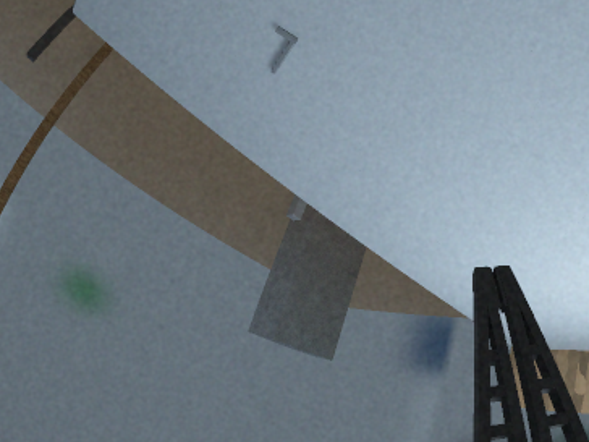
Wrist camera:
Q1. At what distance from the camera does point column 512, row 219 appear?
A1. 43.0 cm

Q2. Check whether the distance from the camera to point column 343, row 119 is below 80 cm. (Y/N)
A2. Y

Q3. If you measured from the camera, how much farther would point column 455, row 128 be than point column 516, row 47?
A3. 11.0 cm

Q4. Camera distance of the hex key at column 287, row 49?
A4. 31.8 cm

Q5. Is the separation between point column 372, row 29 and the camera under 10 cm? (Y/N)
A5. N

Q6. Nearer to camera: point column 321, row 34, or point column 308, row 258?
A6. point column 321, row 34

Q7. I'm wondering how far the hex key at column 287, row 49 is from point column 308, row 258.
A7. 201.9 cm

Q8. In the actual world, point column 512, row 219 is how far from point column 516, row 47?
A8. 27.7 cm

